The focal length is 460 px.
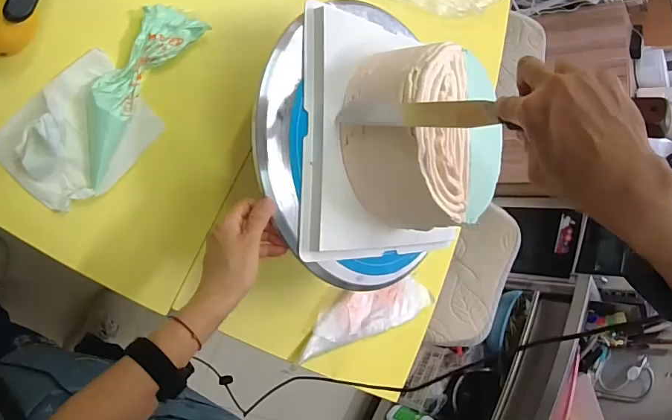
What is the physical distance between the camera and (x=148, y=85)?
1.558ft

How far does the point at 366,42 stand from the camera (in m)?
0.51

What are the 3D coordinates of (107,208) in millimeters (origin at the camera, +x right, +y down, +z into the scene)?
(-238, 1, 436)

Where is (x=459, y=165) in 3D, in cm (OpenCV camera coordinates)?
(12.7, -4.4, 45.4)

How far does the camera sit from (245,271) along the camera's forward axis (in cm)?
39.2

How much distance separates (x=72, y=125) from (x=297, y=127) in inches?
9.05

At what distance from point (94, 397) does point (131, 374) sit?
3.7 centimetres

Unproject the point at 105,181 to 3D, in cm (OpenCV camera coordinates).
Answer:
(-23.6, -2.7, 42.8)

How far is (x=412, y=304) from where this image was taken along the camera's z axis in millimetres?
763

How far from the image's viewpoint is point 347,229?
478mm

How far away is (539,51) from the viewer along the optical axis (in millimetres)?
1158

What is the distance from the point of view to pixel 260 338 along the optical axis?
0.60m

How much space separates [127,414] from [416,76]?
391mm

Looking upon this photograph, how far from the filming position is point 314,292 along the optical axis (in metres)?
0.63

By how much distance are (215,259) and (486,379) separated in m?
1.51

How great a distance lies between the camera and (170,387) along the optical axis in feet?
1.10
